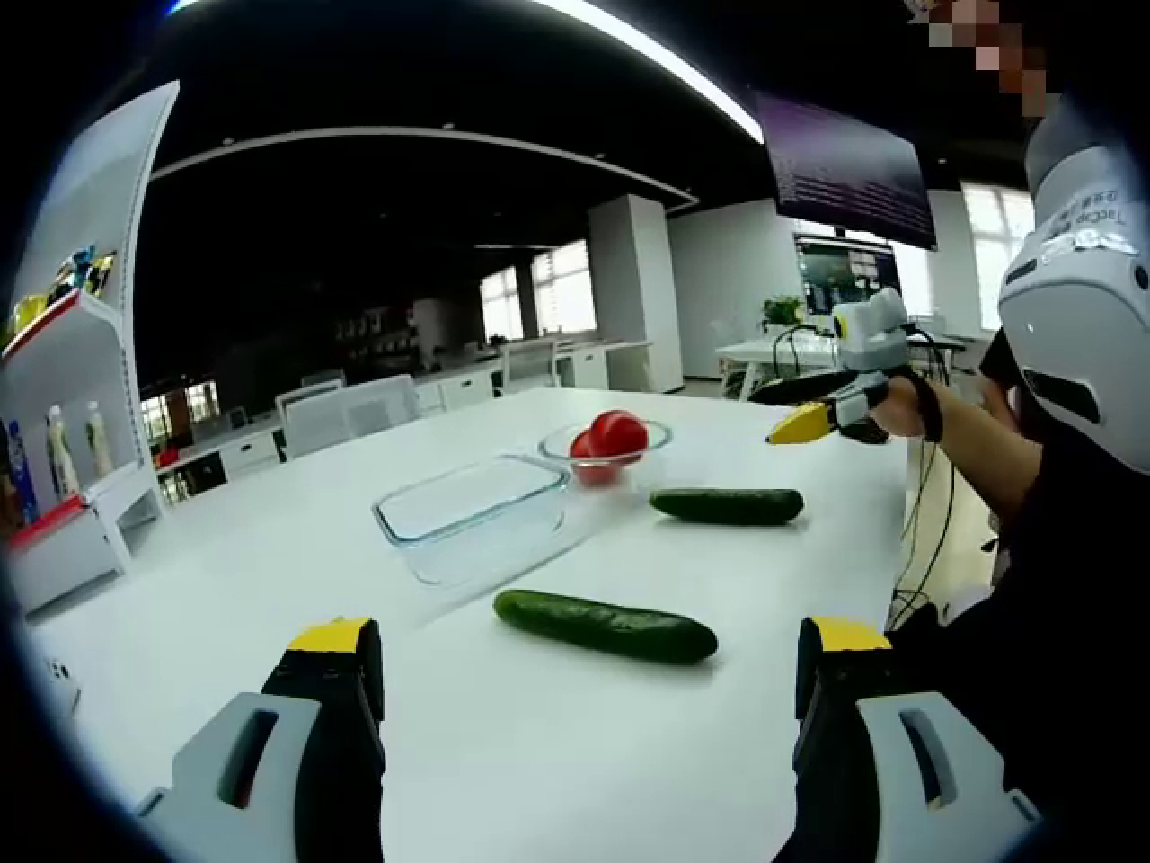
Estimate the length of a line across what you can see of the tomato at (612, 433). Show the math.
True size ~ 6.2 cm
Edge pixels: (590, 433), (645, 433)
Size in pixels = 645 - 590 = 55 px
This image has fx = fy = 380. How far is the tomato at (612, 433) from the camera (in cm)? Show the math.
Depth = focal length * true size / size in pixels = 380 * 6.2 / 55 = 42.8 cm
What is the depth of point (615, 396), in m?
1.060
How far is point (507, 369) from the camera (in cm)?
276.4
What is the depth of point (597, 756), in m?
0.147
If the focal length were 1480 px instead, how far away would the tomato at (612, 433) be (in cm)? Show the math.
Depth = focal length * true size / size in pixels = 1480 * 6.2 / 55 = 166.8 cm
